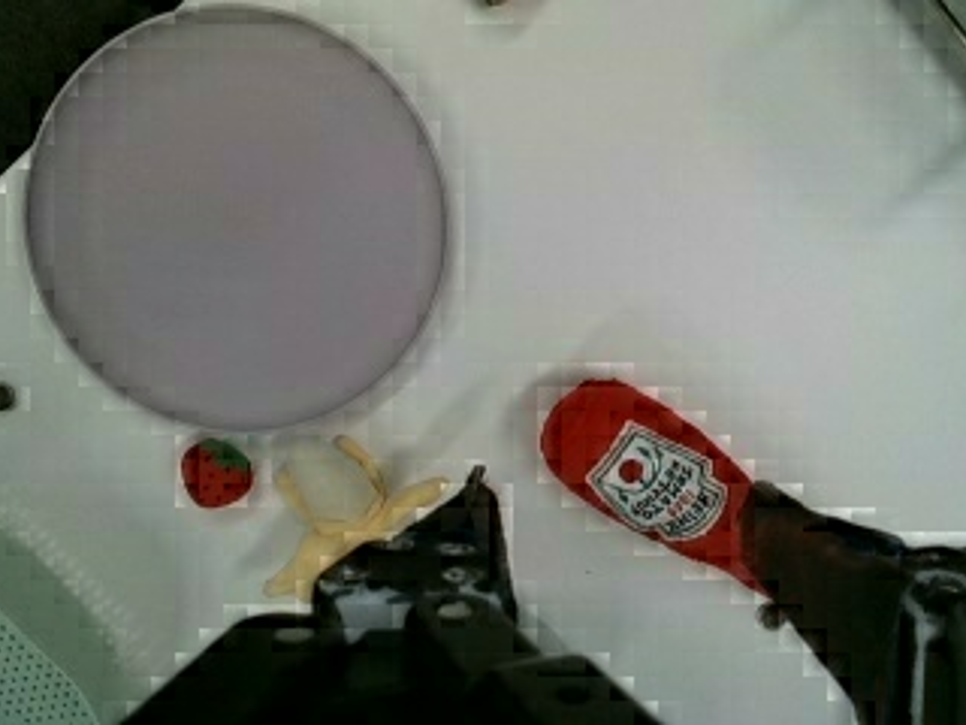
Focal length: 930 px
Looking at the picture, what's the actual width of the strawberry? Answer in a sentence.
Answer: Width-wise, the strawberry comes in at 4.4 centimeters.
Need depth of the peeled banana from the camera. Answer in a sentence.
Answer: Seen from the camera, the peeled banana lies at a depth of 54.9 centimeters.
